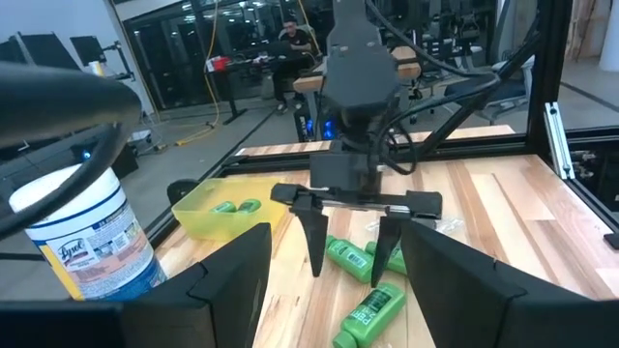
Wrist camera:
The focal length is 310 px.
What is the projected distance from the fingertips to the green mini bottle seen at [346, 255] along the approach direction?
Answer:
28 centimetres.
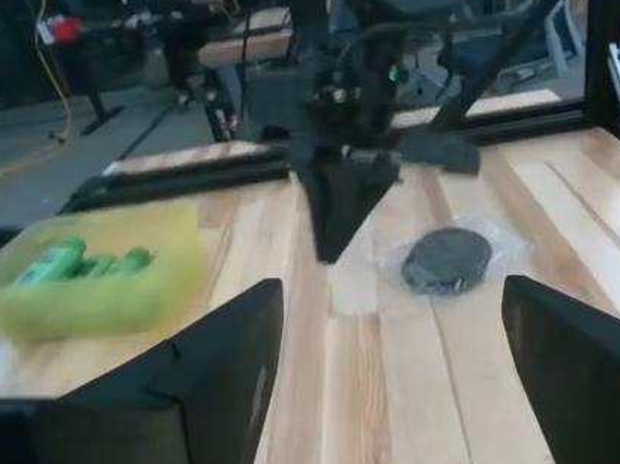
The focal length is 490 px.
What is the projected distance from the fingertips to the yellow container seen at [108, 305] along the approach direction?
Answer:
27 centimetres.
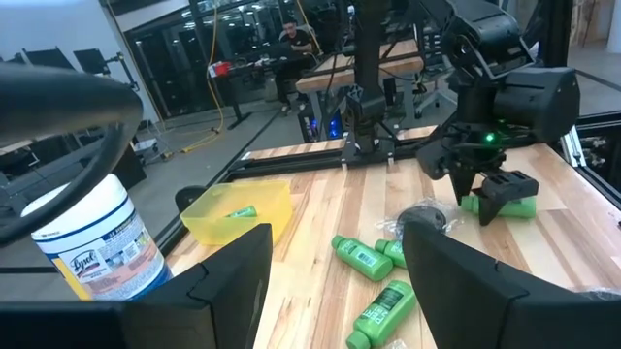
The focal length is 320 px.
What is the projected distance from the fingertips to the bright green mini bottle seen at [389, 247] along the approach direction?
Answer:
28 centimetres.
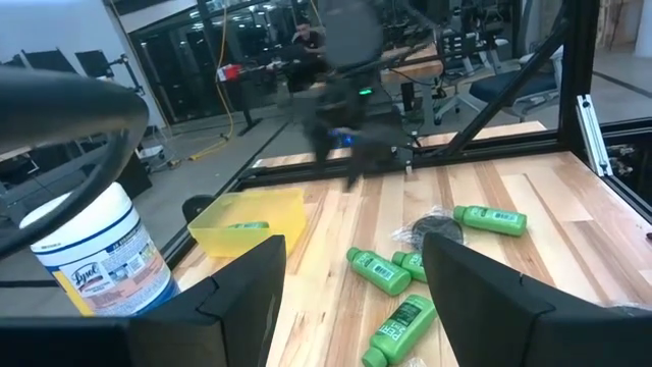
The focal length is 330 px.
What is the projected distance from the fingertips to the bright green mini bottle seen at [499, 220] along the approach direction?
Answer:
33 centimetres.
